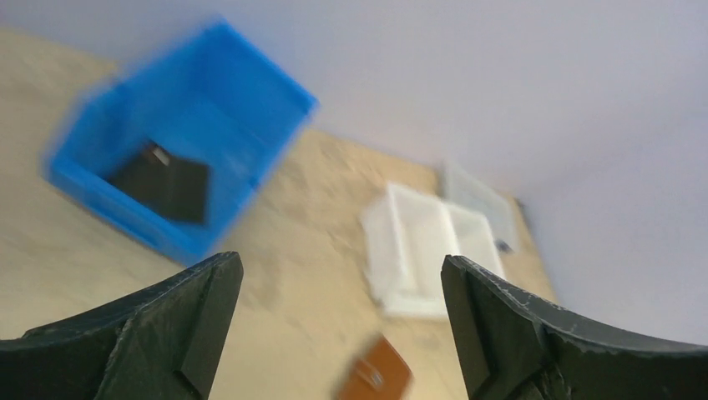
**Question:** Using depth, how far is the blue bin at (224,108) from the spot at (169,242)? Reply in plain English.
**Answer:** Measured point to point, the blue bin at (224,108) and the spot at (169,242) are 22.7 cm apart.

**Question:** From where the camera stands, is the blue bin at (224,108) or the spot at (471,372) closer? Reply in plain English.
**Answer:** Comparing how far the blue bin at (224,108) and the spot at (471,372) are from the camera, the nearer is the spot at (471,372).

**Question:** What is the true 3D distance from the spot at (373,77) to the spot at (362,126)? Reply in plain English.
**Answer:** Measured in 3D, the distance from the spot at (373,77) to the spot at (362,126) is 10.9 cm.

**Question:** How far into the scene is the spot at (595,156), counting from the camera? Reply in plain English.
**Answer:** The spot at (595,156) sits 83.8 cm from the camera.

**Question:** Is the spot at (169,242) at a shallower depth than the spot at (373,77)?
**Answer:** yes

